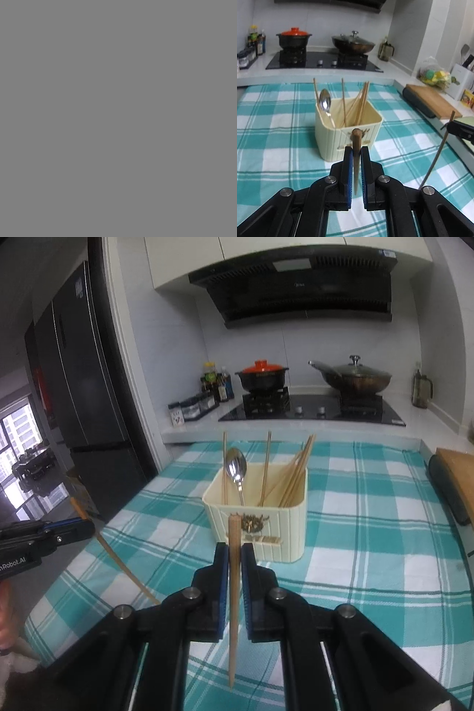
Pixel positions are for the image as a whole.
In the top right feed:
the spot at x=468, y=49 range from camera: 74.9 centimetres
true distance the lidded wok at pixel x=353, y=43 to the wooden cutting board at pixel x=432, y=100: 56.7 centimetres
the lidded wok at pixel x=353, y=43 or the wooden cutting board at pixel x=432, y=100 farther away: the lidded wok
the spot at x=252, y=114 depth estimate: 44.8 centimetres
farther of the spot at x=380, y=91 and the spot at x=275, y=134: the spot at x=380, y=91
the spot at x=346, y=231 depth: 23.6 centimetres
the spot at x=387, y=94 depth: 78.6 centimetres
lens-to-spot at x=386, y=66 distance: 110.0 centimetres
